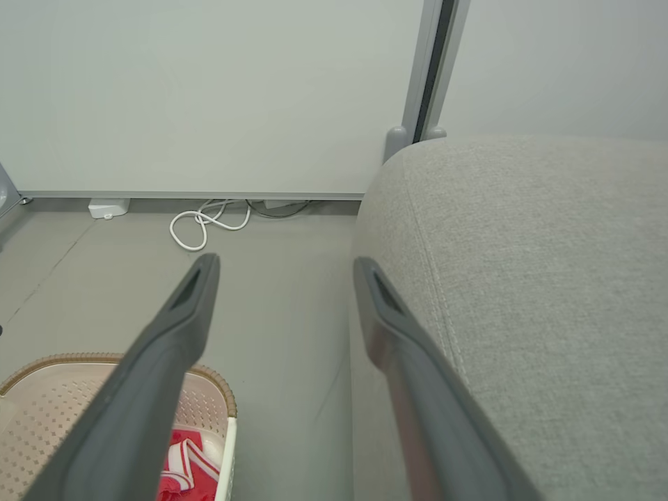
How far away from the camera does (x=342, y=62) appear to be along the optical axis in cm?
61.2

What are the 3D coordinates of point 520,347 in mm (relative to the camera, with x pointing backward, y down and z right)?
(-203, 54, 103)

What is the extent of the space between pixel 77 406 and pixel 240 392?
22.6 centimetres

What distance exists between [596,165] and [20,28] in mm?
898

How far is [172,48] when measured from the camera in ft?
1.878

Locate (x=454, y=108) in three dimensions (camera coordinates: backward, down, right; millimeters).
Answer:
(-681, -272, 229)

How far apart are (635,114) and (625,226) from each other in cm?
59.8

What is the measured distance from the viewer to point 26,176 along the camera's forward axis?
72.8cm

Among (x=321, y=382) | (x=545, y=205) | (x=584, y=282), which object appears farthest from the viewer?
(x=321, y=382)

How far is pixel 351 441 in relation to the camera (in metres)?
0.485

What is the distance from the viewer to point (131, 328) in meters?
0.582

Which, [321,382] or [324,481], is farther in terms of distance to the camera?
[321,382]

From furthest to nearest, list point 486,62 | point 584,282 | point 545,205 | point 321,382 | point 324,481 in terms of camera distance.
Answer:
1. point 486,62
2. point 321,382
3. point 324,481
4. point 545,205
5. point 584,282

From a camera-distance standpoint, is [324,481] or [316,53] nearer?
[324,481]

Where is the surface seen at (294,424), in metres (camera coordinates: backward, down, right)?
(-0.493, 0.255, -0.058)

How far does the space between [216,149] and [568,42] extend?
0.672 m

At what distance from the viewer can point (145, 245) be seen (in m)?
0.745

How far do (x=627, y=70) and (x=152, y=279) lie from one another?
0.972 meters

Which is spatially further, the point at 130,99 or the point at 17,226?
the point at 17,226

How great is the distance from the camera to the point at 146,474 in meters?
0.057

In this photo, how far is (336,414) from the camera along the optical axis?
510mm

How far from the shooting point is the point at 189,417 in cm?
44.0

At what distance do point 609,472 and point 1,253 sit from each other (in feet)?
3.478
